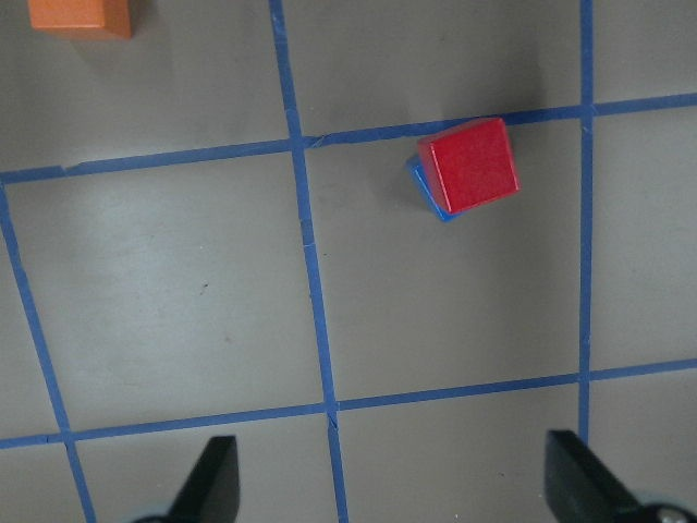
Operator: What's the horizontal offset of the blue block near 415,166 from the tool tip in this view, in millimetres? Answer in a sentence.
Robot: Relative to the jaws, the side-to-side position of the blue block near 415,166 is 36 mm to the right.
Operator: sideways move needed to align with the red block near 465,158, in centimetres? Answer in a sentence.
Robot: Taken left-right from the claw, the red block near 465,158 is located 6.1 cm to the right.
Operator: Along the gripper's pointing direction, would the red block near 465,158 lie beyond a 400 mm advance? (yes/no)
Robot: No
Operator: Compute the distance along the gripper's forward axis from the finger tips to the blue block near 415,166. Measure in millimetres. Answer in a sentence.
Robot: In the gripper's forward direction, the gap from the tips to the blue block near 415,166 measures 234 mm.
